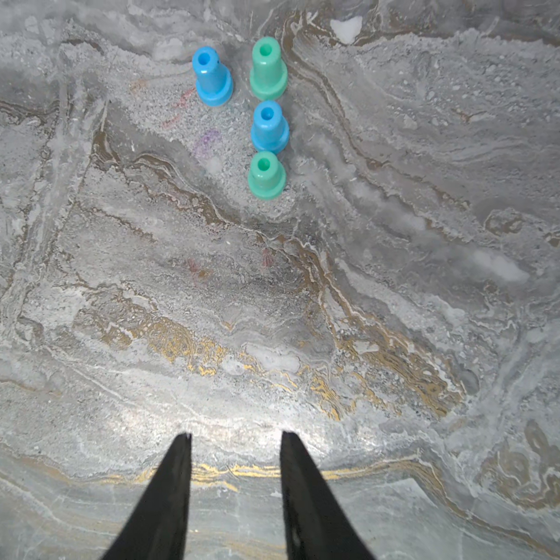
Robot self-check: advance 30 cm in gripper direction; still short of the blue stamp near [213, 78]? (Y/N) N
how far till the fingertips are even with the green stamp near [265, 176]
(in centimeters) roughly 13.4 cm
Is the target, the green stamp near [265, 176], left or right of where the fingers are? right
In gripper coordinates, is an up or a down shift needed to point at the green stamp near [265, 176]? up
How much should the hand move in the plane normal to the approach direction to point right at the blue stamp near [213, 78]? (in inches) left: 0.7 in, up: 4.0 in
